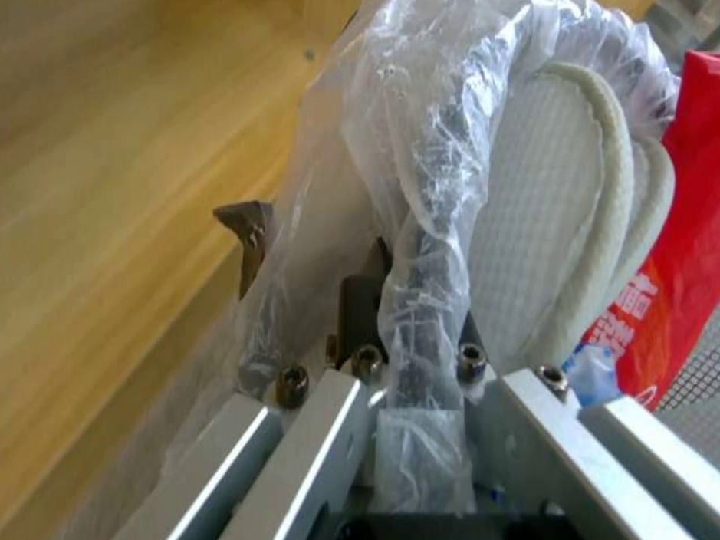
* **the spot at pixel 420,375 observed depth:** 0.108 meters
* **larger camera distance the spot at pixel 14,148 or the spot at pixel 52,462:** the spot at pixel 14,148
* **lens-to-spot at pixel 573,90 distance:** 0.148 meters
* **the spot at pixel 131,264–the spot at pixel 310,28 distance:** 0.292 meters
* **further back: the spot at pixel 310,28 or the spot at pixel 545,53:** the spot at pixel 310,28
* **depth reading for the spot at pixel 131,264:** 0.262 meters
